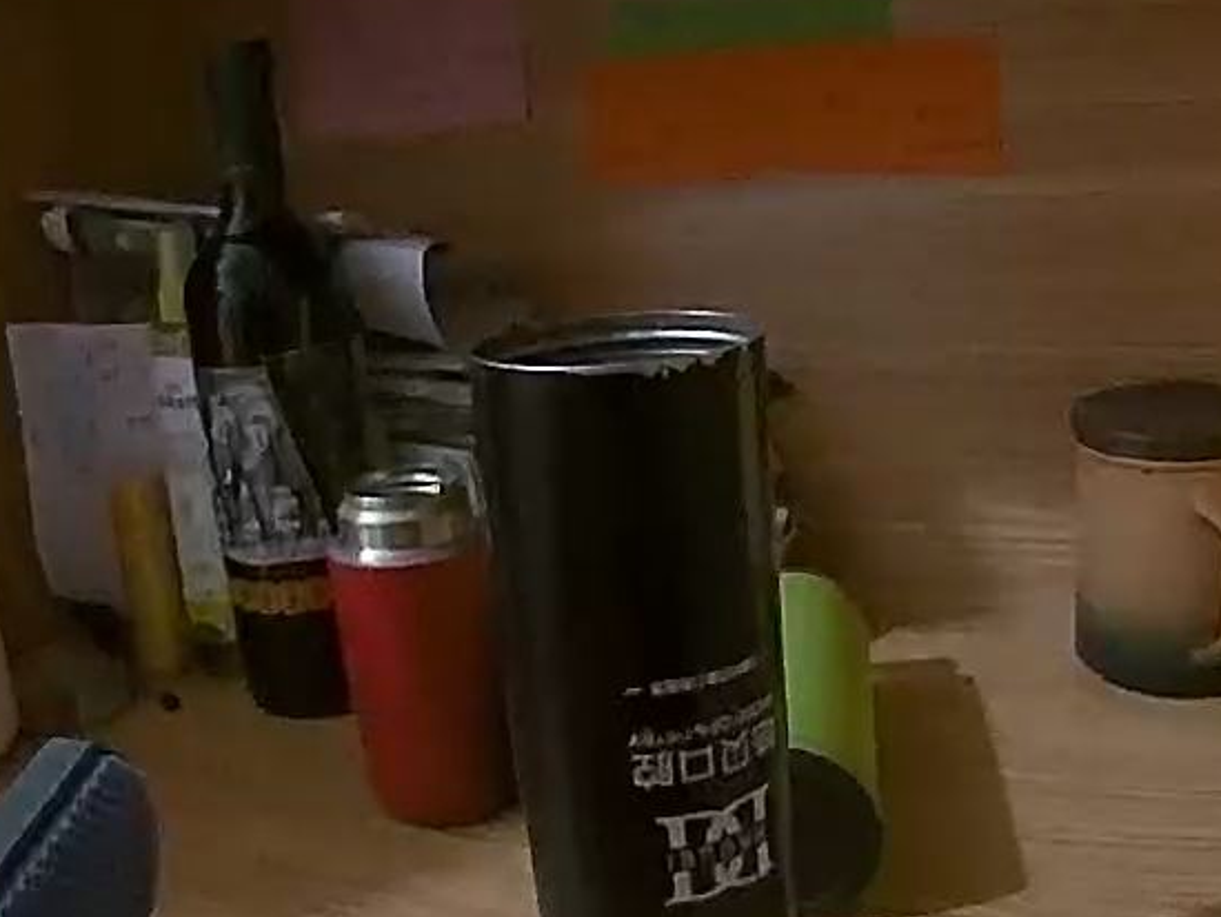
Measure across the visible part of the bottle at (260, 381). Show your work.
True size ≈ 7.0 cm
Endpoints: (201, 390), (360, 367)
Size in pixels = √((360 − 201)² + (390 − 367)²) = 161 px
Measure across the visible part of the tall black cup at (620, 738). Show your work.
True size ≈ 5.9 cm
Endpoints: (513, 745), (779, 729)
Size in pixels = √((779 − 513)² + (745 − 729)²) = 266 px
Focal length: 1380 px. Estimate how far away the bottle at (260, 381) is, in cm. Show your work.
Distance = focal length × true size ÷ size in pixels = 1380 × 7.0 ÷ 161 = 60.0 cm
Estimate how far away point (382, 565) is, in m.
0.468
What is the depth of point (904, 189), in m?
0.633
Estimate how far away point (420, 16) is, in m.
0.705
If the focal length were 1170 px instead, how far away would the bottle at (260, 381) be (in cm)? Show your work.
Distance = focal length × true size ÷ size in pixels = 1170 × 7.0 ÷ 161 = 50.9 cm
